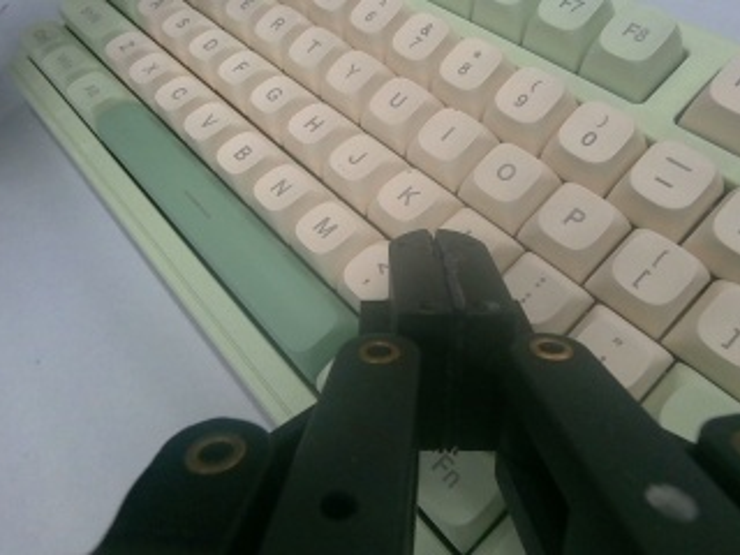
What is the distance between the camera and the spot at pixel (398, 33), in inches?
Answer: The depth is 5.5 in.
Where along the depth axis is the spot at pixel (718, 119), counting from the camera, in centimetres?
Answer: The depth is 10.5 cm.
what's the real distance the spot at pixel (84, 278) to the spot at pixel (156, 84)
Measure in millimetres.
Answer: It's about 69 mm.
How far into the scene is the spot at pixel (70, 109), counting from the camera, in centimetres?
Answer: Maybe 17.7 cm.
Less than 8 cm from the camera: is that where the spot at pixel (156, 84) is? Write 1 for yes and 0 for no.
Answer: 0
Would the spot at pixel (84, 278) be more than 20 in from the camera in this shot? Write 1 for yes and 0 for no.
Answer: 0
